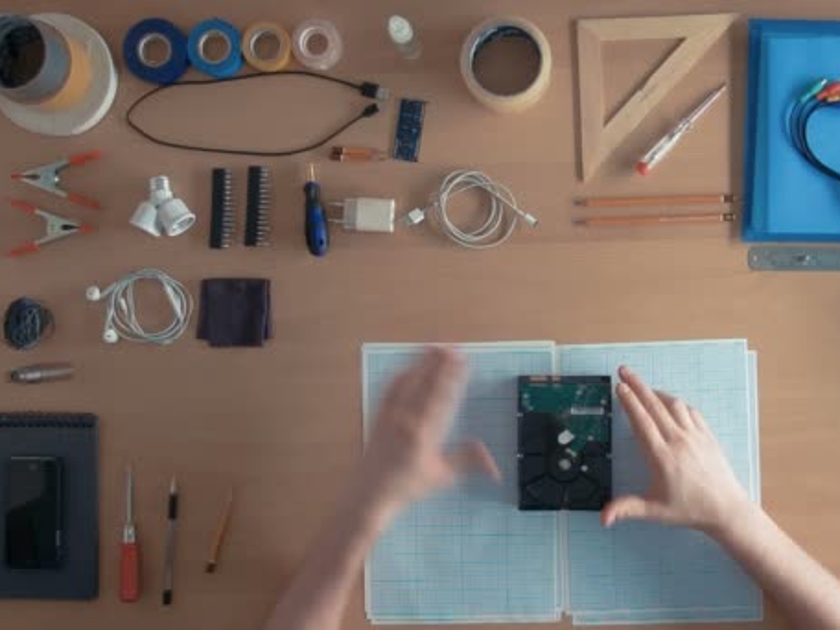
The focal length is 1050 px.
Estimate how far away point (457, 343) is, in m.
1.145
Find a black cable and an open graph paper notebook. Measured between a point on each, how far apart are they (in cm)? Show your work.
Black cable: at (312, 146), depth ≈ 115.6 cm
Open graph paper notebook: at (562, 546), depth ≈ 113.2 cm
Gap in the image plane ≈ 51.2 cm
Depth gap = 115.6 - 113.2 = 2.4 cm
Distance = √(gap in the image plane² + depth gap²) = √(51.2² + 2.4²) = 51.3 cm
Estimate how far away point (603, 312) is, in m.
1.143
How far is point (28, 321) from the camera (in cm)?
115.2
